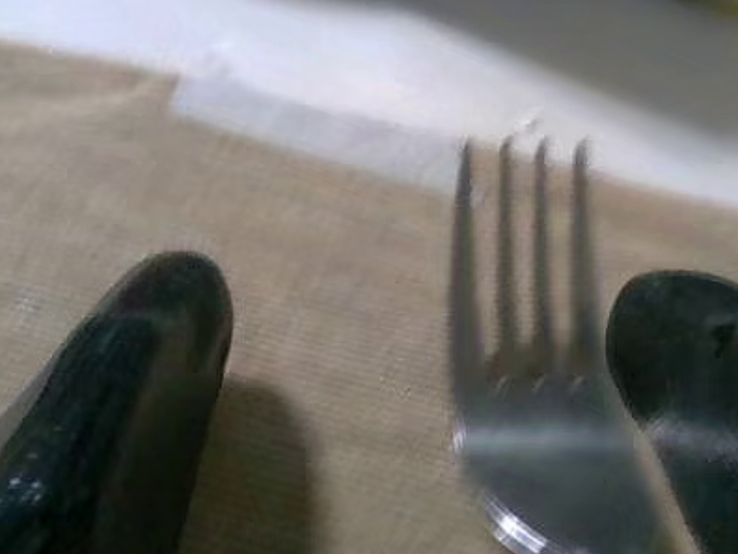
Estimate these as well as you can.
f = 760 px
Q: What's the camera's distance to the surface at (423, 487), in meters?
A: 0.098 meters
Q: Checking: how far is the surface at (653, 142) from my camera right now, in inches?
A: 6.8 inches
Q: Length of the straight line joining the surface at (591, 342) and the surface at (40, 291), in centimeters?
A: 8.7 centimeters
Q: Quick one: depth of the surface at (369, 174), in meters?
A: 0.148 meters
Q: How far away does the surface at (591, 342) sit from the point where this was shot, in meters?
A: 0.121 meters
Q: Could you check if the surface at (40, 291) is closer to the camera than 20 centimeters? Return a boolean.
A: true
